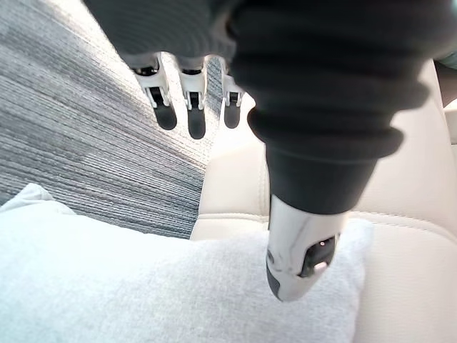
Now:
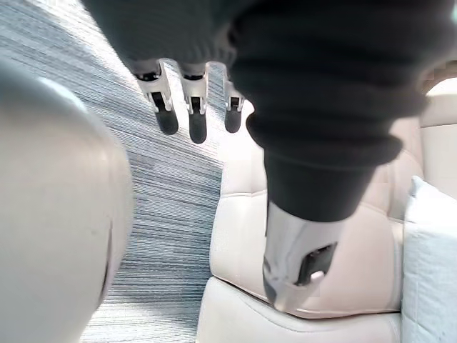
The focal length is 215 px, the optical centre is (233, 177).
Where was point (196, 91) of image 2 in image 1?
moved
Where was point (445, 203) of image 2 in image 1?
out of view
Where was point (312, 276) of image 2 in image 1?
on the gripper
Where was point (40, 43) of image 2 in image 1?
out of view
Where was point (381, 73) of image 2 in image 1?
on the gripper
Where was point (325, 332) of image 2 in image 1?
out of view
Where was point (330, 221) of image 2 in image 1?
on the gripper
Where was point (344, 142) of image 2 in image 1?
on the gripper
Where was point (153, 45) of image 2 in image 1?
on the gripper
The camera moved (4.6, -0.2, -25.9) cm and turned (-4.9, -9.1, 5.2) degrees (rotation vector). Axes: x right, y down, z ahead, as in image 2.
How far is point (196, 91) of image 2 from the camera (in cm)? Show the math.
In image 1: it moved, so can't triangulate
Depth ≈ 14.6 cm
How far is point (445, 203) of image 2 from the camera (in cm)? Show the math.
In image 1: out of view, so can't triangulate
Depth ≈ 42.6 cm
